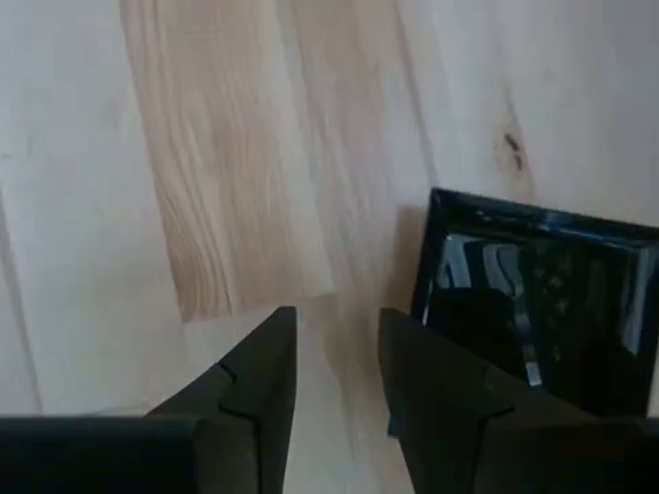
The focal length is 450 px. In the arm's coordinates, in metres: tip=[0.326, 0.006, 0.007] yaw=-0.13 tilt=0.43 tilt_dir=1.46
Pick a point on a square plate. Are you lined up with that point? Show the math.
Square plate: at (542, 309)
Where the gripper would land: (333, 322)
Offset right in the picture ≈ 0.052 m
Offset up in the picture ≈ 0.005 m
Picture right, in the arm's axes = (cos(yaw), sin(yaw)) = (cos(-0.13), sin(-0.13)) = (0.992, -0.130)
Picture up, in the arm's axes = (-sin(yaw), cos(yaw)) = (0.130, 0.992)
Move = offset right * picture right + offset up * picture up = 0.052 * (0.992, -0.130) + 0.005 * (0.130, 0.992) = (0.052, -0.002) m
Goal = tip + move = (0.326, 0.006) + (0.052, -0.002) = (0.378, 0.004) m
Distance to move = sqrt(0.052^2 + (-0.002)^2) = 0.052 m
Lined up (within 0.02 m)? 0.052 >= 0.02, so no
